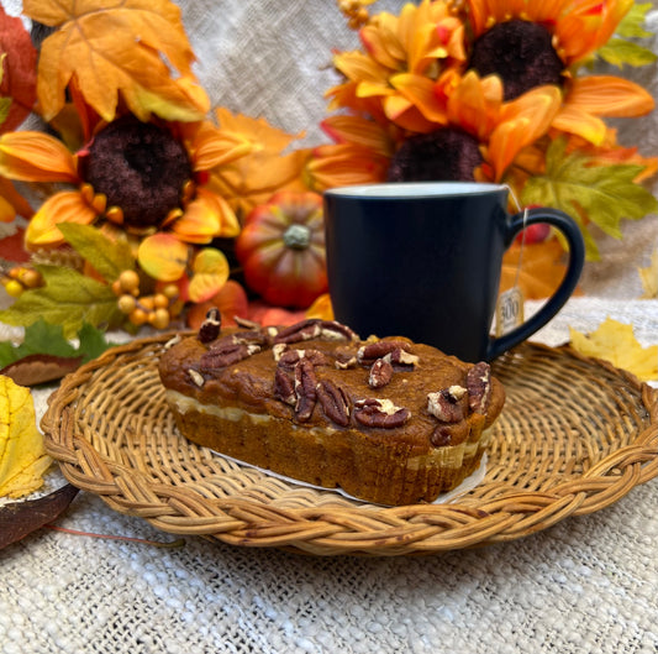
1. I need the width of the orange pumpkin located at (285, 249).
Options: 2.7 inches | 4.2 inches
2.7 inches
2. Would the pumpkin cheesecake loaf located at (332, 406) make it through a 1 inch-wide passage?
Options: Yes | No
No
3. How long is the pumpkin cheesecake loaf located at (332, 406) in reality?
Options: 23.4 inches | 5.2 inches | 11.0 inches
5.2 inches
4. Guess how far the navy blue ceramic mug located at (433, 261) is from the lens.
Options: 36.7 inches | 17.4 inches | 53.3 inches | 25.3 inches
17.4 inches
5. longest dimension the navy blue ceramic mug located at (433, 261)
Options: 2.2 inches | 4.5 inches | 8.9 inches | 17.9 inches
4.5 inches
